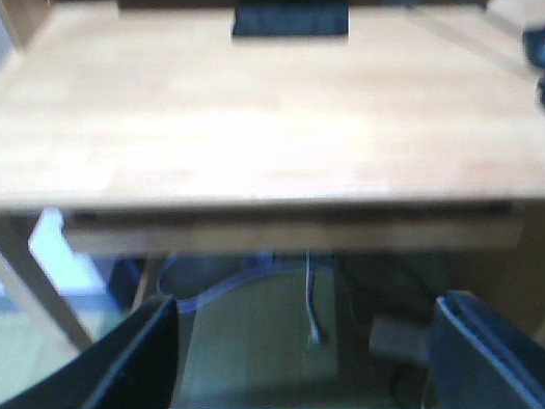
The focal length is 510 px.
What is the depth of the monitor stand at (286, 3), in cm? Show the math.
True size ~ 17.3 cm
Edges: (237, 4), (346, 2)
Size in pixels = sqrt((346 - 237)**2 + (4 - 2)**2) = 109 px
Distance from the camera = focal length * true size / size in pixels = 510 * 17.3 / 109 = 80.9 cm
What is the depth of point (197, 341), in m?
1.242
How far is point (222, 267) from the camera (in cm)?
139.9
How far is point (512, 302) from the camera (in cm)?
89.2
